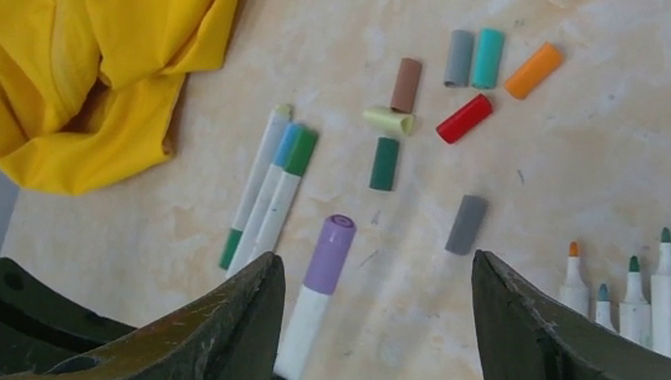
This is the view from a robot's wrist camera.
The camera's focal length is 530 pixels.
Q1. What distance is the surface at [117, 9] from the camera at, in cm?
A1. About 43 cm.

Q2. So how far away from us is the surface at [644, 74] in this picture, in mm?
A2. 226 mm.

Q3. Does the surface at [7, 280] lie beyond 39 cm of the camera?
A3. no

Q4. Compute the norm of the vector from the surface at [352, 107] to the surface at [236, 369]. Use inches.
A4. Around 10 in.

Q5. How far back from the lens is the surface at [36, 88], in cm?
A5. The camera is 51 cm from the surface at [36, 88].

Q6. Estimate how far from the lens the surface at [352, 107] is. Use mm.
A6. The depth is 338 mm.

